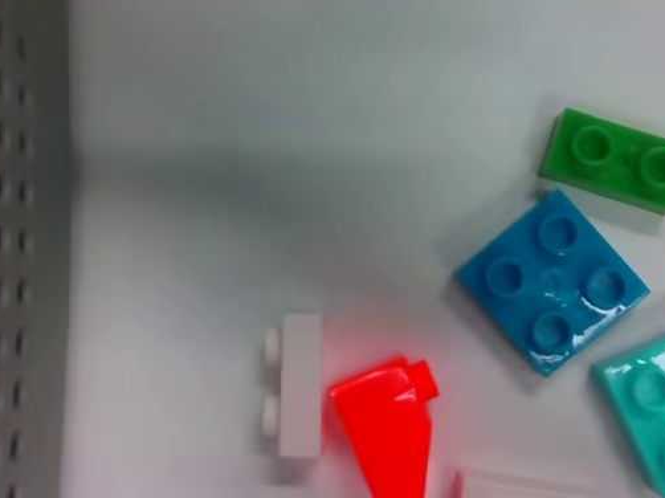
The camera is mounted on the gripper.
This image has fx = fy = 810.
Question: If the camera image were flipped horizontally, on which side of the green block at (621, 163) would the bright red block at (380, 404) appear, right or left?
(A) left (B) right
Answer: B

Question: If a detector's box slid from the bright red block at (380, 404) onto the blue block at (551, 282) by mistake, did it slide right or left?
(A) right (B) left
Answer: A

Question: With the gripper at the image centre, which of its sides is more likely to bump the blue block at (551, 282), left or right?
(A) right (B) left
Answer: A

